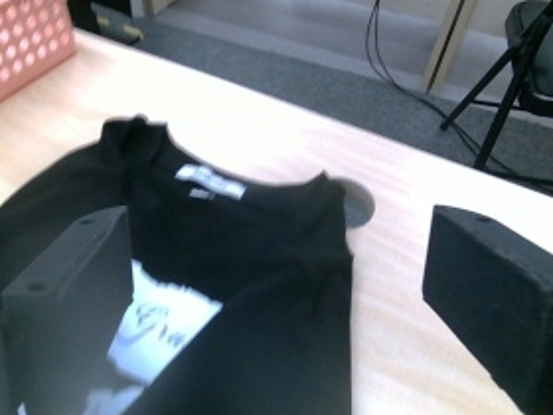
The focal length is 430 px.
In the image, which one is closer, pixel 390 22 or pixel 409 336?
pixel 409 336

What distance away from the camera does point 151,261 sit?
27.7 cm

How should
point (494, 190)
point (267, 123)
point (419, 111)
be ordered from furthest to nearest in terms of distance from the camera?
point (419, 111) → point (267, 123) → point (494, 190)

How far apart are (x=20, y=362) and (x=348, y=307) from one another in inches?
8.66

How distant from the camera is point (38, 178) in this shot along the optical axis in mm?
296

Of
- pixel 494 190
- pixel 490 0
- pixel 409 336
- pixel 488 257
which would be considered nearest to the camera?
pixel 488 257

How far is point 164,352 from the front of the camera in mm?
240

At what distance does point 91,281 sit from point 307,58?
5.235 ft

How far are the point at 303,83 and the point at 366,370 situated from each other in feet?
4.34

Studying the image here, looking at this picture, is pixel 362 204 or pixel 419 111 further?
pixel 419 111

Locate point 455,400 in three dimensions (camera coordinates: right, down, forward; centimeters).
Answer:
(9.5, 10.3, 23.7)

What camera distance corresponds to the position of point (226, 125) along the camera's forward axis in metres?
0.37

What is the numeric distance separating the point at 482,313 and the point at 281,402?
6.69 inches

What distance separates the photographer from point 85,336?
0.07 metres

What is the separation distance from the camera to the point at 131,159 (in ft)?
1.07

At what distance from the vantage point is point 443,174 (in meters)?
0.34

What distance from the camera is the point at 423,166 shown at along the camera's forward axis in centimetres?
34.9

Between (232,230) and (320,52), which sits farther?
(320,52)

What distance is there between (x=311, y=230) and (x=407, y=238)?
6.7 centimetres

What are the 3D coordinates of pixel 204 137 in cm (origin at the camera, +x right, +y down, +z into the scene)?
(-6.2, -6.0, 36.1)

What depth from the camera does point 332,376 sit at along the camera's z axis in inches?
9.35

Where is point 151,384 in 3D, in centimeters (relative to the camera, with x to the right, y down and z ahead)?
(-6.7, 9.5, 22.5)

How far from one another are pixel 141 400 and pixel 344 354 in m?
0.11
